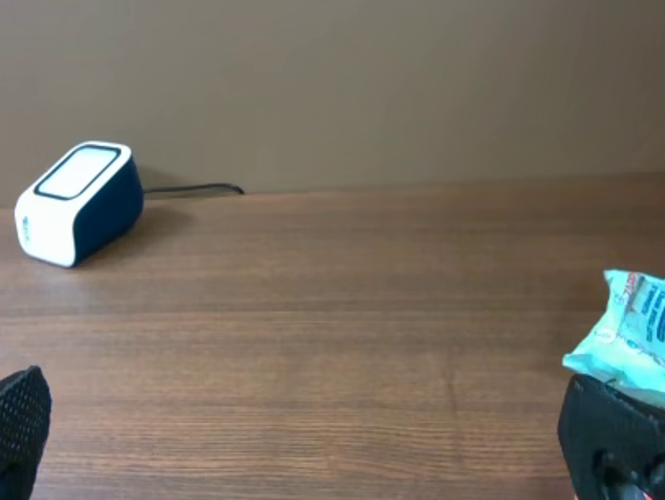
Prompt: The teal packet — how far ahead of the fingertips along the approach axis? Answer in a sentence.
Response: Moving straight along its axis, the tool tip reaches the level of the teal packet after 0.179 metres.

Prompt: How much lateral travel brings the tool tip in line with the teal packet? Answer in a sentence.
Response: The sideways correction needed to align the end effector with the teal packet is 0.204 metres to the right.

